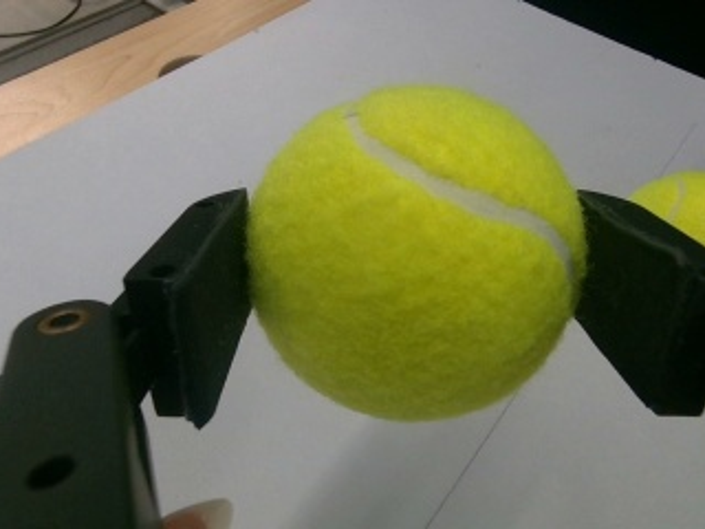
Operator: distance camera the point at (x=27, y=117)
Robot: Around 34.0cm.
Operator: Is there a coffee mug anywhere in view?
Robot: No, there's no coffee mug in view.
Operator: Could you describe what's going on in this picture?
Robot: A black two-fingered gripper is holding a fuzzy yellow tennis ball above a pale surface with a thin dark line on it. Another tennis ball is partly visible at the right, and a fingertip pokes in at the bottom. Some light wood shows in the upper left corner.
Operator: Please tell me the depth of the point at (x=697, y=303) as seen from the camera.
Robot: Around 7.1cm.
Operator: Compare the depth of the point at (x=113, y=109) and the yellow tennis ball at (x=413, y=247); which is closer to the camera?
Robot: The yellow tennis ball at (x=413, y=247).
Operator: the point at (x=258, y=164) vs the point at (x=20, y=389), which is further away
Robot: The point at (x=258, y=164).
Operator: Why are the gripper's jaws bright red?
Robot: The jaws aren't red; they're black.
